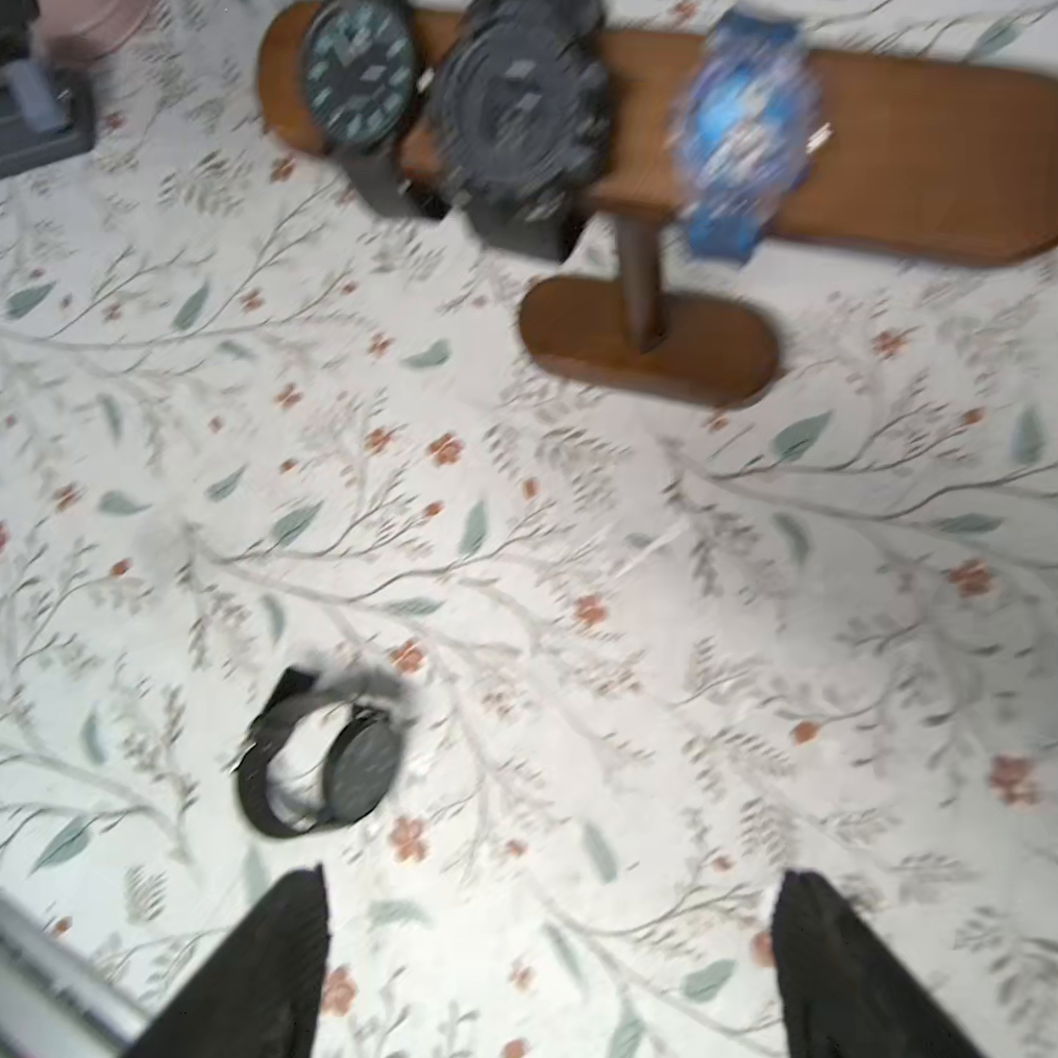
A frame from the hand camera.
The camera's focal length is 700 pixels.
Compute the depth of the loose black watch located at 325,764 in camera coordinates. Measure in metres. 0.284m
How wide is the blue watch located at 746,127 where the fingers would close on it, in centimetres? 3.8cm
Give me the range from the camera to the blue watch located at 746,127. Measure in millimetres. 182mm
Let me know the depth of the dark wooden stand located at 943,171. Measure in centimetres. 18.6cm
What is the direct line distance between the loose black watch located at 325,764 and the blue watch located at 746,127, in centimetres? 25.8cm
